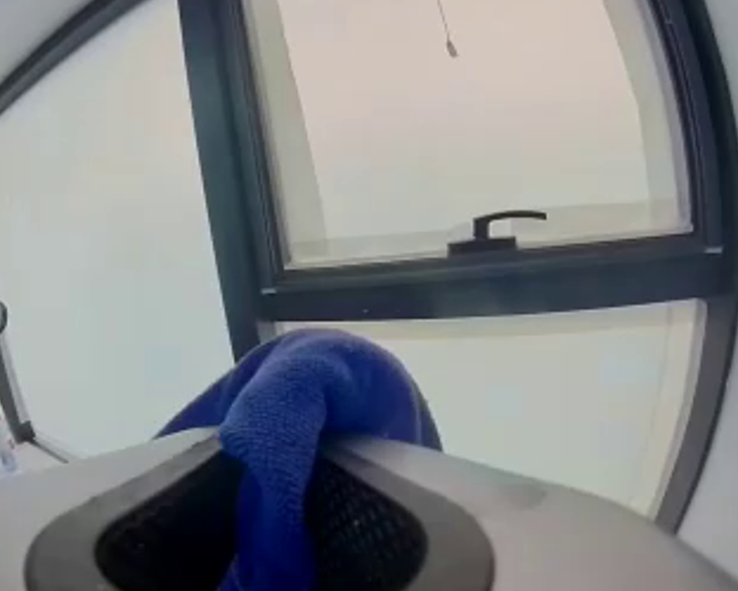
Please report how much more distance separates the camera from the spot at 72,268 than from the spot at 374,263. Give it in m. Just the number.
0.250
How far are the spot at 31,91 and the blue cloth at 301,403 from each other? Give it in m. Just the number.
1.530
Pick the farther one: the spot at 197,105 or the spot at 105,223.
spot at 105,223
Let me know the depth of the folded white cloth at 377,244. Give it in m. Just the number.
not found
